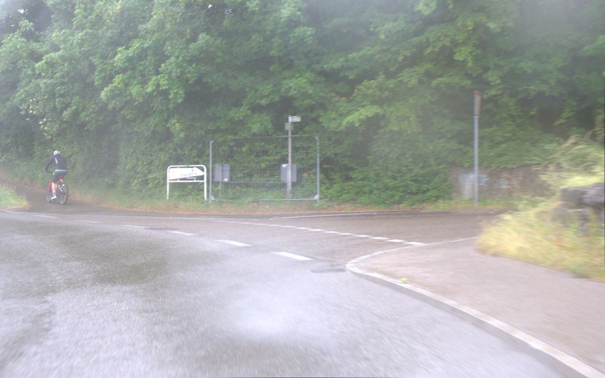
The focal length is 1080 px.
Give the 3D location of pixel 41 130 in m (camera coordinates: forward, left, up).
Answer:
(43.72, 10.48, 2.18)

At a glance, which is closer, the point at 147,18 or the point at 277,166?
the point at 277,166

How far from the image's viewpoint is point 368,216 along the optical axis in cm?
2718

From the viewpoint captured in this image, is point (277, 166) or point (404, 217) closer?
point (404, 217)

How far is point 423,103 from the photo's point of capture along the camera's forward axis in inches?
1139

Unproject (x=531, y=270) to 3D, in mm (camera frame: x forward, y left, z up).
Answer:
(14089, -3011, -1101)

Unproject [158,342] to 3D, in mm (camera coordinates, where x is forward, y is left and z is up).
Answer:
(9215, 1212, -1336)

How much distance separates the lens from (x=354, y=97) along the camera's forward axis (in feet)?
98.1

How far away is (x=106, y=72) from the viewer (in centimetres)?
3375

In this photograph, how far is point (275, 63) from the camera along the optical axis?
31823 mm

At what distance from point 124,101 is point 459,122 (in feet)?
35.1

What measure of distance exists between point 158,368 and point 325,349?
150 centimetres

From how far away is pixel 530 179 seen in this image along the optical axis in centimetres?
2901

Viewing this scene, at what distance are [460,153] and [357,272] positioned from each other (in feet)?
48.3

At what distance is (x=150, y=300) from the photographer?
39.7ft

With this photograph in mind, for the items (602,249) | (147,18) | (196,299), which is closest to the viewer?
(196,299)

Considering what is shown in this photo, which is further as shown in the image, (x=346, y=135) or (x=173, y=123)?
(x=173, y=123)

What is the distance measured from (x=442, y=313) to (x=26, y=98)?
32779 millimetres

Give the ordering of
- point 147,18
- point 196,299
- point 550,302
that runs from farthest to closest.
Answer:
1. point 147,18
2. point 196,299
3. point 550,302

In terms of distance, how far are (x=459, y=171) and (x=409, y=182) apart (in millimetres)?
1374

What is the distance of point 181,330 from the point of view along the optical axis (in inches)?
390

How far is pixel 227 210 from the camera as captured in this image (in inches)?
1210

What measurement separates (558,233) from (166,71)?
65.9ft
